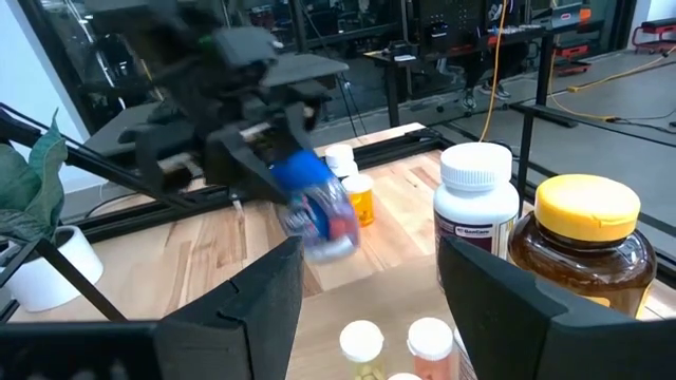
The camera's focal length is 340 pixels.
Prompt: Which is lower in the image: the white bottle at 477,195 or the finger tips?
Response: the finger tips

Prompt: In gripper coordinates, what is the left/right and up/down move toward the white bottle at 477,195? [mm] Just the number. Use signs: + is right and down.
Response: [84, 33]

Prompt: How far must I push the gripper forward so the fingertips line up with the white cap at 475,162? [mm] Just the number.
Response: 139

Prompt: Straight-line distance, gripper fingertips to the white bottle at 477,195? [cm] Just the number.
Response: 16.0

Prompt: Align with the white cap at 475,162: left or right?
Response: right

